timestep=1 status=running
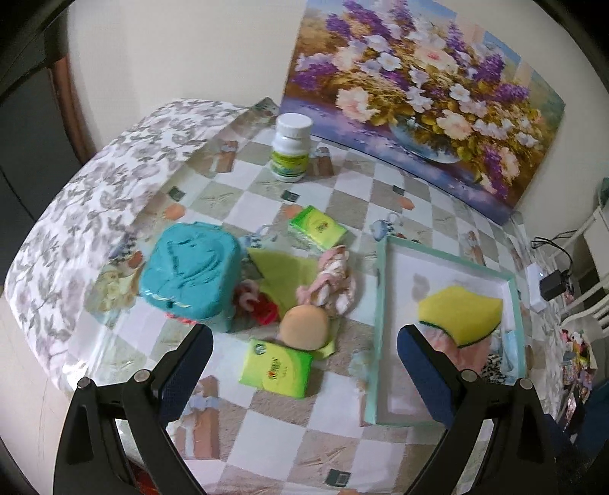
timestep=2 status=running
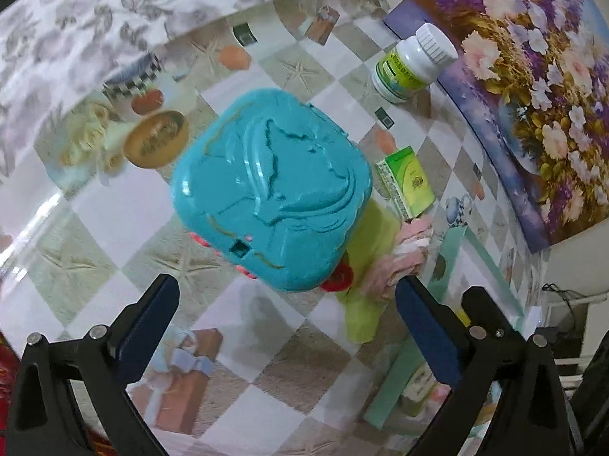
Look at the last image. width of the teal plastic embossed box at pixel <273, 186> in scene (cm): 8
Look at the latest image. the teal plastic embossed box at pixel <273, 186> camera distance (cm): 10
